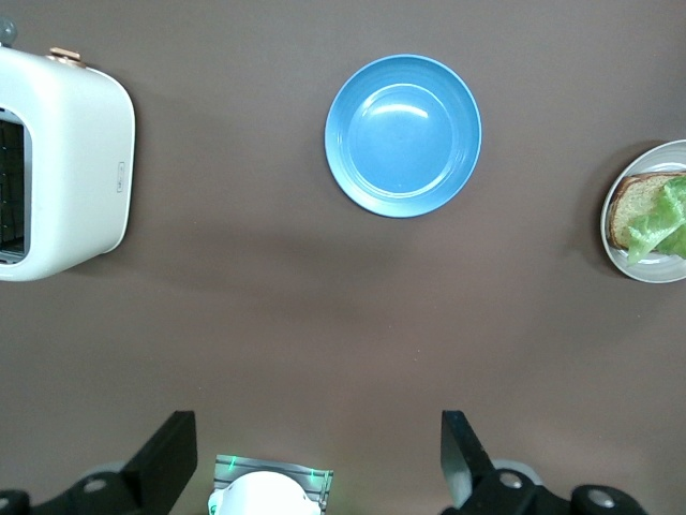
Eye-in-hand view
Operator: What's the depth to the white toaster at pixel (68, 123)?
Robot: 40 centimetres
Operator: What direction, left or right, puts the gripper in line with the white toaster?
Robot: left
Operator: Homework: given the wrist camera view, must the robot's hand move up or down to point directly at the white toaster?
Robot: up
